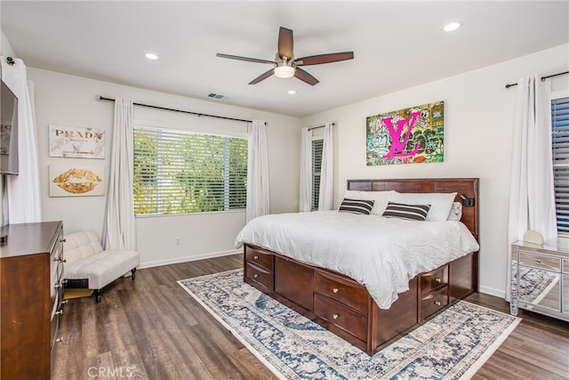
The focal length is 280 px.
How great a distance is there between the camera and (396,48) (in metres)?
2.96

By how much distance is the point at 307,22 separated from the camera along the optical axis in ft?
8.10

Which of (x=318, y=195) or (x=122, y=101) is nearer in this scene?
(x=122, y=101)

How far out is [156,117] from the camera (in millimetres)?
4520

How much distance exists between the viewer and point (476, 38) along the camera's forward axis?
2744 mm

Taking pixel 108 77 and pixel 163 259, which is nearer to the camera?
pixel 108 77

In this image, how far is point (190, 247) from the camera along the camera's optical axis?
4902 mm

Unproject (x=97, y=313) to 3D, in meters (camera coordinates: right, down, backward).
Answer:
(-1.90, 1.25, -2.86)

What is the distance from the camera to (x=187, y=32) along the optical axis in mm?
2668

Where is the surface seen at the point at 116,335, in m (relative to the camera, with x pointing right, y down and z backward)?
(-1.47, 1.27, -2.46)

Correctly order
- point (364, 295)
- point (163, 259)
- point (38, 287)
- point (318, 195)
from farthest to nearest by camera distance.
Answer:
point (318, 195)
point (163, 259)
point (364, 295)
point (38, 287)

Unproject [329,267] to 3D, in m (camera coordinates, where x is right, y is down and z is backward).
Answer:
(0.39, 0.67, -2.46)

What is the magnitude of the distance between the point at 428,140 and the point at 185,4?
342 centimetres

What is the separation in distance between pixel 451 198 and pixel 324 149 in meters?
2.57

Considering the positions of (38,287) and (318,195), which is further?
(318,195)

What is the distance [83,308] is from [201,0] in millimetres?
3198

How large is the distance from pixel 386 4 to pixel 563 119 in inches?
93.3

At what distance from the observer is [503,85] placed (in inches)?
130

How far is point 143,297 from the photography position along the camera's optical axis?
3287mm

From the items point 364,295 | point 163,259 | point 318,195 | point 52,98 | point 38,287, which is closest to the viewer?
point 38,287

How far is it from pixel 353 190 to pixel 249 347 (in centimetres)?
313

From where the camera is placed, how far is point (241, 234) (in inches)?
146

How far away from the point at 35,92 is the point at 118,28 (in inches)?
76.0
